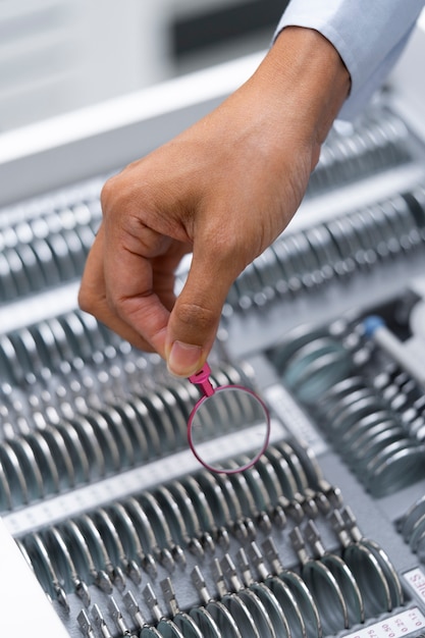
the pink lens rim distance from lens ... 70.5 cm
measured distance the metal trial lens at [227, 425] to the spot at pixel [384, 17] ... 18.7 cm
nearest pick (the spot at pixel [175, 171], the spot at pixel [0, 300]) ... the spot at pixel [175, 171]
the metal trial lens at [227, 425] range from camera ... 72.2 cm
